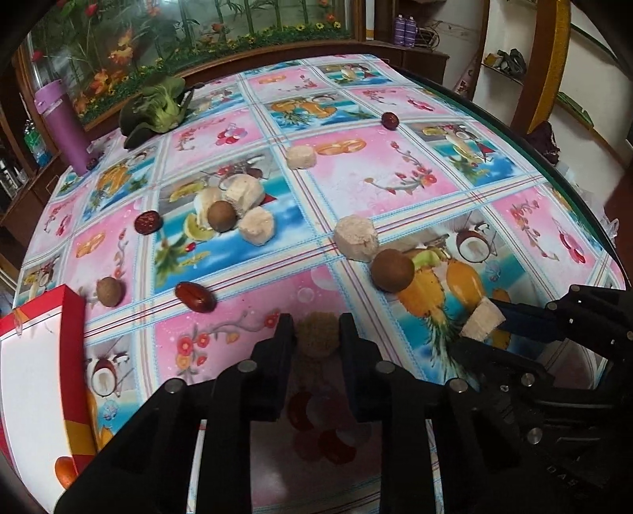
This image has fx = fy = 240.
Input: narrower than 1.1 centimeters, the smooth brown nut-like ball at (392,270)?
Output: No
